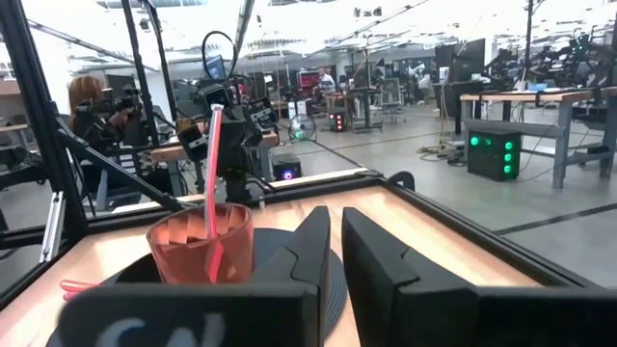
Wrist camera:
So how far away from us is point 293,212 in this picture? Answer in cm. 72.3 cm
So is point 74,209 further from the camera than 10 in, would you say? Yes
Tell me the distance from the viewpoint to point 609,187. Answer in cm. 257.3 cm
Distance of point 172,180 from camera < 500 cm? Yes
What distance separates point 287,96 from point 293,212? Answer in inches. 190.1 in
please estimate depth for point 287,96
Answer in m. 5.343 m
